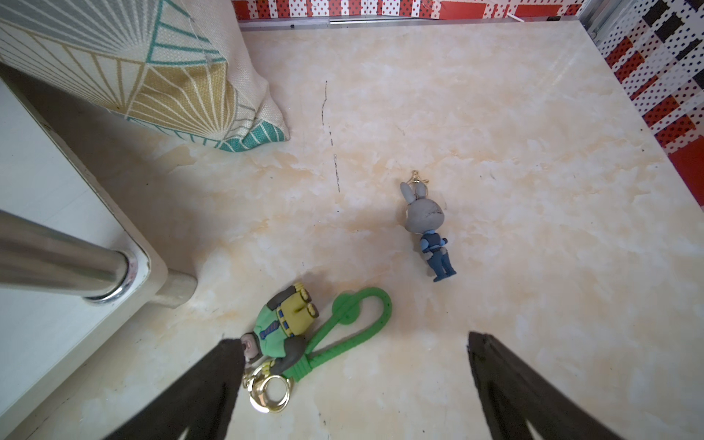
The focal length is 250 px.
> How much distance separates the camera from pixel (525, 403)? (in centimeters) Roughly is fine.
7
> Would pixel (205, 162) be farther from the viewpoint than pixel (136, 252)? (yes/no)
yes
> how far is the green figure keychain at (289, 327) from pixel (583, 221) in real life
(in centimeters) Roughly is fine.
28
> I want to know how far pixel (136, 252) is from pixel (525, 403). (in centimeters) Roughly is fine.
20
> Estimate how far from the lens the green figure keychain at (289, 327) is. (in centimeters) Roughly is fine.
18
